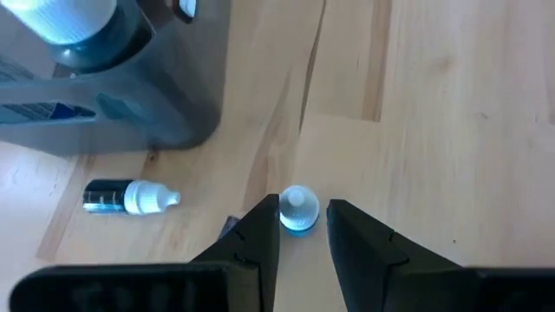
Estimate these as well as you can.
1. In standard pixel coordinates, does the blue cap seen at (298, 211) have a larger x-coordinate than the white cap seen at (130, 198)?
yes
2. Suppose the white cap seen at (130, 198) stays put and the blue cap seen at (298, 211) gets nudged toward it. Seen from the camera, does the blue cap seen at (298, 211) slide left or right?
left
